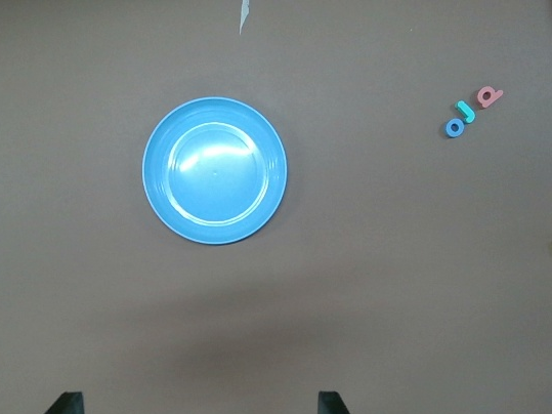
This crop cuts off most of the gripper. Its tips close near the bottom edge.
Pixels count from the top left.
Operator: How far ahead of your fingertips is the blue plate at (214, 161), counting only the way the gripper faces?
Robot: 40.6 centimeters.
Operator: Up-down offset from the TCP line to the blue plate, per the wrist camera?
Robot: 15.2 centimeters up.
